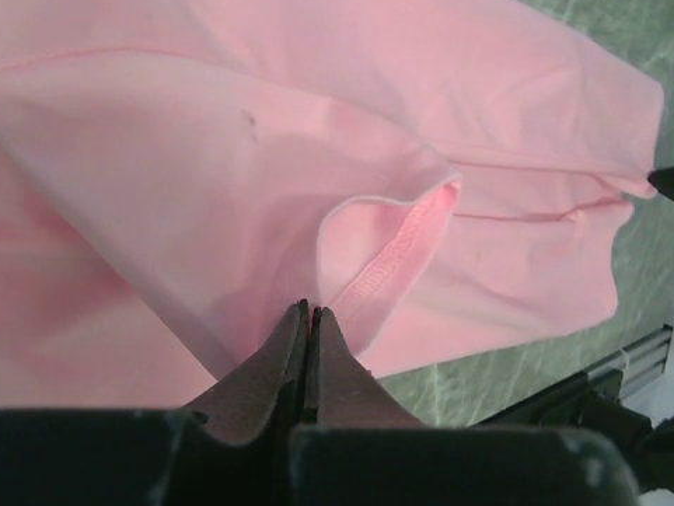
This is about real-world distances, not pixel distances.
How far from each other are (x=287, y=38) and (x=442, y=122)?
114 millimetres

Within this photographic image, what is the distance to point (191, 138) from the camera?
20.3cm

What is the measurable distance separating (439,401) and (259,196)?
245mm

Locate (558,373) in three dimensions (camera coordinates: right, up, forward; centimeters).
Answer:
(21.6, -11.8, 53.3)

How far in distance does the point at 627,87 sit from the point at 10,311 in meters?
0.491

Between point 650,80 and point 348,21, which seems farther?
point 650,80

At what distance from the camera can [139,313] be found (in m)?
0.225

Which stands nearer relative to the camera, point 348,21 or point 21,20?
point 21,20

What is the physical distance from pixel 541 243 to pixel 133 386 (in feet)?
1.036

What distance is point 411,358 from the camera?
35.0 cm

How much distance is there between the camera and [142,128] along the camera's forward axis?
0.631 feet

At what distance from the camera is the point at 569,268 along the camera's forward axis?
18.31 inches

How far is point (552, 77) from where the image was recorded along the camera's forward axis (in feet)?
1.268

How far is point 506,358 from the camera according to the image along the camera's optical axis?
0.453 metres

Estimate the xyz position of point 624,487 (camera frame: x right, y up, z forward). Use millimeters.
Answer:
(17, -14, 32)

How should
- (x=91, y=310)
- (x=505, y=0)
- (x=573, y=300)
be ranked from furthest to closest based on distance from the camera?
1. (x=573, y=300)
2. (x=505, y=0)
3. (x=91, y=310)

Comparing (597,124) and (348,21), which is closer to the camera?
(348,21)

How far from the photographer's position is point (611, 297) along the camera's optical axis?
20.62 inches

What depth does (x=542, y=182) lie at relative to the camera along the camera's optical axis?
1.361 feet

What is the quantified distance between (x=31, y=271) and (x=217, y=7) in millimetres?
122

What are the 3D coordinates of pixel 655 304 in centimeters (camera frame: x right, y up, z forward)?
(40.5, -6.6, 69.5)

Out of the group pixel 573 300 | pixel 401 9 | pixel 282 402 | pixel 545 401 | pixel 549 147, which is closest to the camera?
pixel 282 402

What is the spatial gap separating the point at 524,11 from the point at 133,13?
26.4 cm
